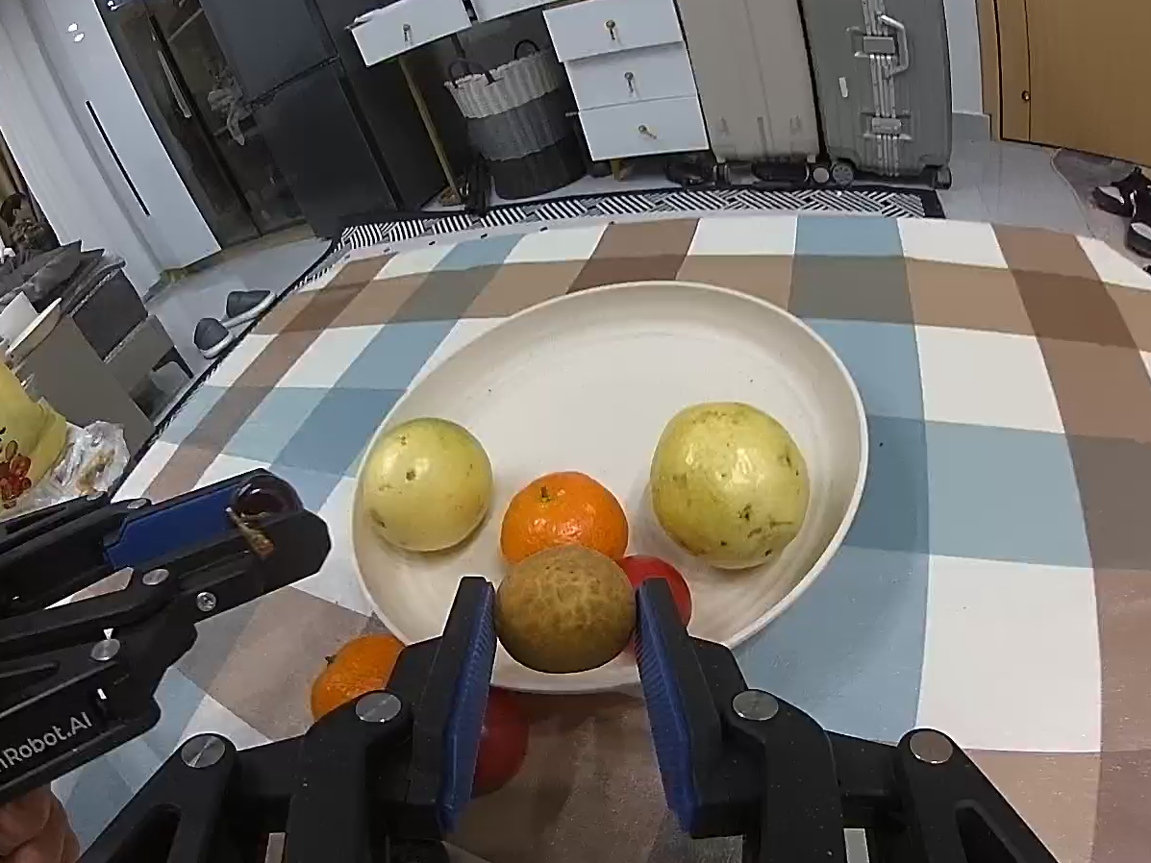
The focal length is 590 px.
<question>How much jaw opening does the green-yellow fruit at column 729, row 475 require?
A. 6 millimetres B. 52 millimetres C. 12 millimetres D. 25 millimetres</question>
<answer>B</answer>
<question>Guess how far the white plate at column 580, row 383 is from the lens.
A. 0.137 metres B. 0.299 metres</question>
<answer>B</answer>
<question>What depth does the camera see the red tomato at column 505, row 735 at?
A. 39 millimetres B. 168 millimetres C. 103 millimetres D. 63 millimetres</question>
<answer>B</answer>
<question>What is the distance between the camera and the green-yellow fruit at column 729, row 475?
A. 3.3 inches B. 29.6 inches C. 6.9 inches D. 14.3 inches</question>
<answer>C</answer>
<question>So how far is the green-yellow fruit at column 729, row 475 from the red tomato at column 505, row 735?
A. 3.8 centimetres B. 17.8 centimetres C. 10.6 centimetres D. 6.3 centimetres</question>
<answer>C</answer>
